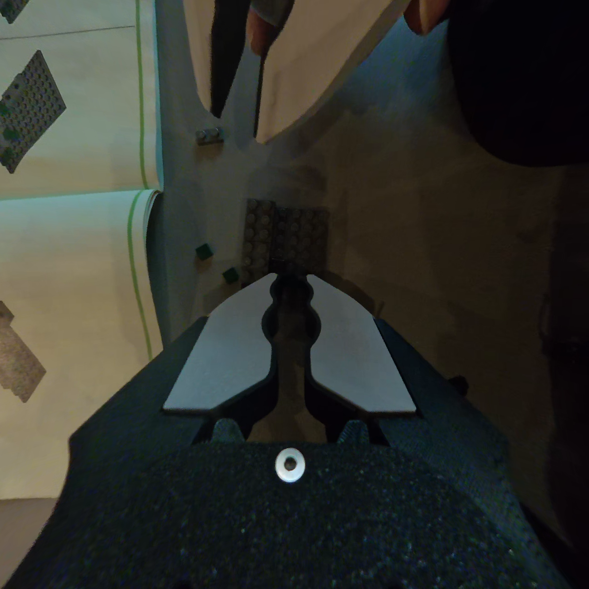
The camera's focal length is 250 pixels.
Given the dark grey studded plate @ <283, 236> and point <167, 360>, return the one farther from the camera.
Probably the dark grey studded plate @ <283, 236>.

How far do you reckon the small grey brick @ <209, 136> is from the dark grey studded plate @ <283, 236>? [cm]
It comes to 7.6 cm.

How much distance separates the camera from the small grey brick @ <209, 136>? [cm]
15.1 cm or so.

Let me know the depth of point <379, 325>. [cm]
About 9.2 cm.

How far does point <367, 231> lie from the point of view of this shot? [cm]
It's about 15.1 cm away.

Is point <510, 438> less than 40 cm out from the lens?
yep

